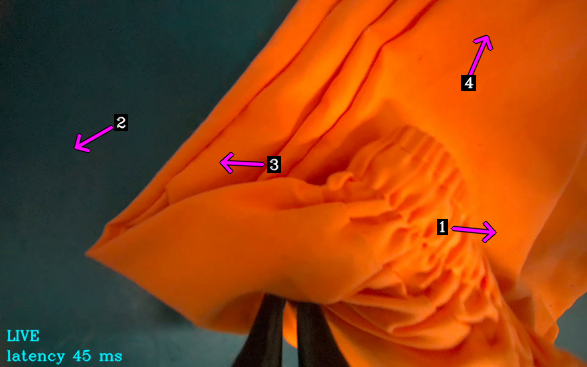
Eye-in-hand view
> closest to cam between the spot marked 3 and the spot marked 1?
the spot marked 3
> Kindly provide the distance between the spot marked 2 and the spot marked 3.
about 0.049 m
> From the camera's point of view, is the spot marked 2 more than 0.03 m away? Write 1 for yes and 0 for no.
1
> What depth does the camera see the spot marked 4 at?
about 0.095 m
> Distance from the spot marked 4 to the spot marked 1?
about 0.100 m
